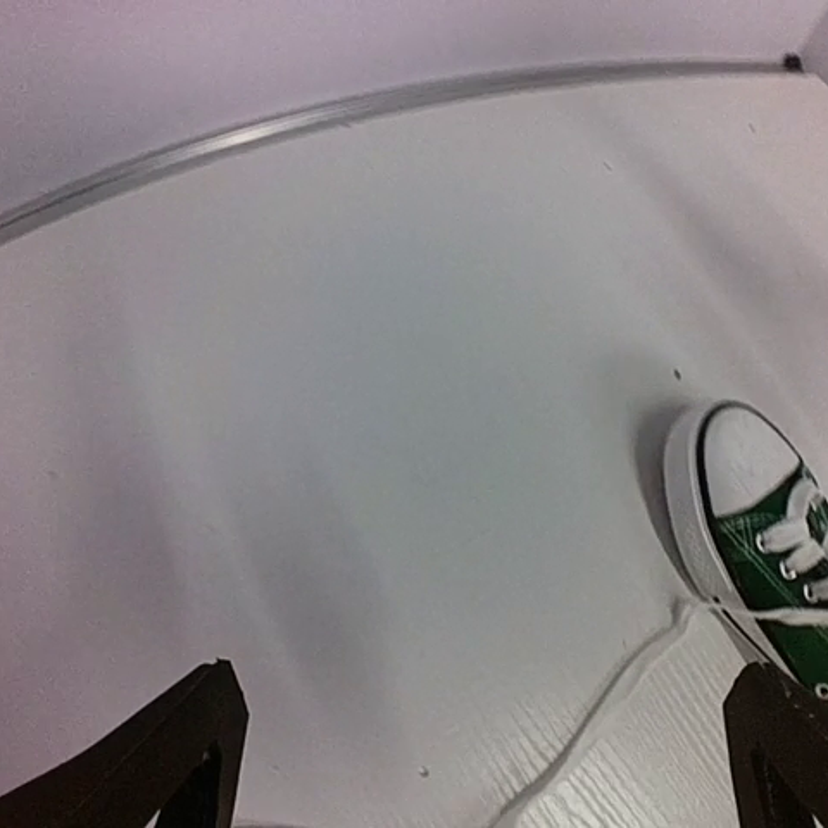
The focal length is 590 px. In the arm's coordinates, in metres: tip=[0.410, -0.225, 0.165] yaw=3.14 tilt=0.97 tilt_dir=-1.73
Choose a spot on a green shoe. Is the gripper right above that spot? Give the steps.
Green shoe: pixel (827, 642)
Going straight down, the gripper lands at: (411, 701)
Offset right in the image ≈ 0.183 m
Offset up in the image ≈ 0.013 m
Image right, in the arm's axes = (cos(yaw), sin(yaw)) = (cos(3.14), sin(3.14)) = (-1.000, 0.002)
Image up, in the arm's axes = (-sin(yaw), cos(yaw)) = (-0.002, -1.000)
Move = offset right * image right + offset up * image up = 0.183 * (-1.000, 0.002) + 0.013 * (-0.002, -1.000) = (-0.183, -0.013) m
Target = tip + move = (0.410, -0.225) + (-0.183, -0.013) = (0.227, -0.238) m
Length of the move = sqrt((-0.183)^2 + (-0.013)^2) = 0.183 m
Lined up (within 0.02 m)? 0.183 >= 0.02, so no
